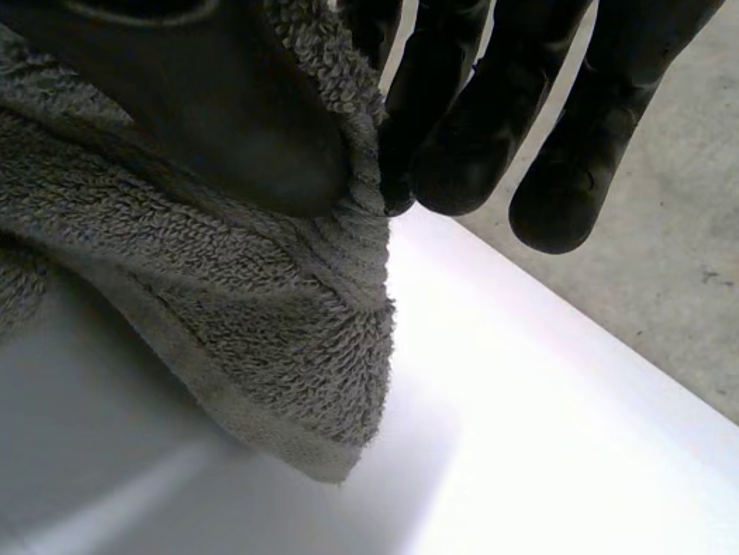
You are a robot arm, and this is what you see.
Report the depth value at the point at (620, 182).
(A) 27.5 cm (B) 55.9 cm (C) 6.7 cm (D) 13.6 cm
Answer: (B)
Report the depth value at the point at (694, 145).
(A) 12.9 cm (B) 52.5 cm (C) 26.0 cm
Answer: (B)
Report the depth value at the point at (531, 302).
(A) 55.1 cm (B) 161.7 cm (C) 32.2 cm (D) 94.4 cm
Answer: (A)
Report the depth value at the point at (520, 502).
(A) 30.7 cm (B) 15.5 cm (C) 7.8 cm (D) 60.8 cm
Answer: (A)
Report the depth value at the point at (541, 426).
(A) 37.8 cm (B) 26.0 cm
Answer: (A)
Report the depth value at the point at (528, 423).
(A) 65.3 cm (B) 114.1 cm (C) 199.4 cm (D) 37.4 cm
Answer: (D)
